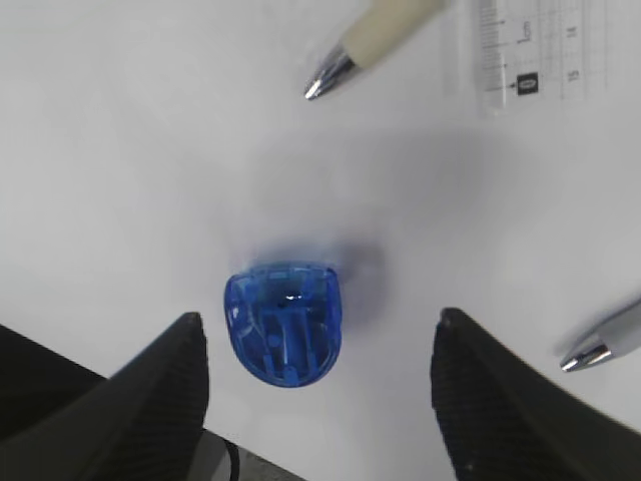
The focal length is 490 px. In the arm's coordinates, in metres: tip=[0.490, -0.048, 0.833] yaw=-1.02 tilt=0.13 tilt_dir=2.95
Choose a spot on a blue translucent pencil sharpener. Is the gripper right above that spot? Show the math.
Blue translucent pencil sharpener: at (283, 315)
Going straight down, the gripper lands at: (327, 228)
Gap right in the picture: about -0.013 m
Gap up in the picture: about -0.023 m
Picture right, in the arm's axes = (cos(yaw), sin(yaw)) = (cos(-1.02), sin(-1.02)) = (0.523, -0.852)
Picture up, in the arm's axes = (-sin(yaw), cos(yaw)) = (0.852, 0.523)
Move = gap right * picture right + gap up * picture up = -0.013 * (0.523, -0.852) + (-0.023) * (0.852, 0.523) = (-0.026, -0.001) m
Goal = tip + move = (0.490, -0.048) + (-0.026, -0.001) = (0.464, -0.049) m
Distance to move = sqrt((-0.026)^2 + (-0.001)^2) = 0.026 m
Lined up (within 0.02 m)? 0.026 >= 0.02, so no
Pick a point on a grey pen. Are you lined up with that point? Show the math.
Grey pen: at (615, 338)
Going straight down, the gripper lands at: (327, 228)
Gap right in the picture: about 0.095 m
Gap up in the picture: about -0.031 m
Picture right, in the arm's axes = (cos(yaw), sin(yaw)) = (cos(-1.02), sin(-1.02)) = (0.523, -0.852)
Picture up, in the arm's axes = (-sin(yaw), cos(yaw)) = (0.852, 0.523)
Move = gap right * picture right + gap up * picture up = 0.095 * (0.523, -0.852) + (-0.031) * (0.852, 0.523) = (0.023, -0.097) m
Goal = tip + move = (0.490, -0.048) + (0.023, -0.097) = (0.513, -0.145) m
Distance to move = sqrt(0.023^2 + (-0.097)^2) = 0.100 m
Lined up (within 0.02 m)? 0.100 >= 0.02, so no
